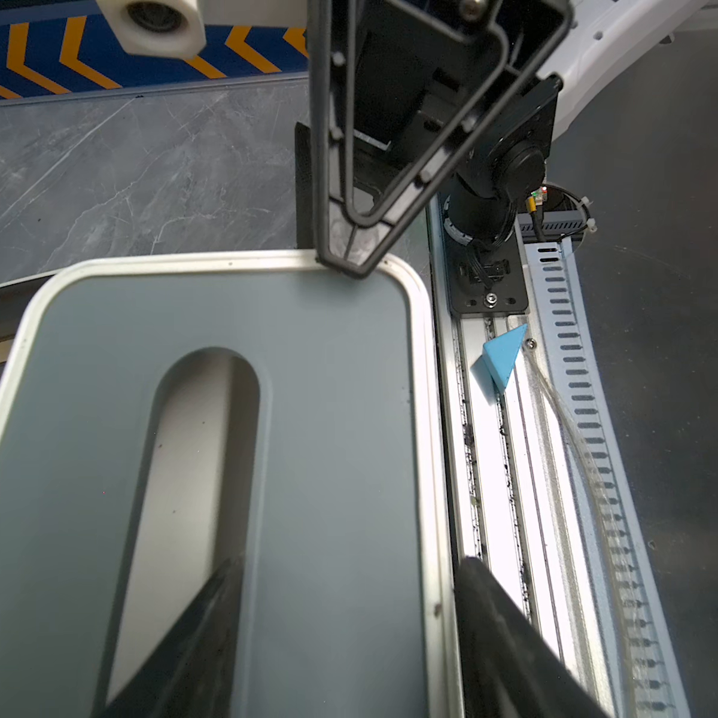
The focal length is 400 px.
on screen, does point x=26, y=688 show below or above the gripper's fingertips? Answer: Below.
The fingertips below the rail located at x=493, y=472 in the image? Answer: Yes.
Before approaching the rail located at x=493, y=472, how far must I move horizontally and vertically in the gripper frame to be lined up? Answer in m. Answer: 0.113 m right and 0.141 m down.
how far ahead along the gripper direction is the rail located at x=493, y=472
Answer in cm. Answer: 18.7 cm.
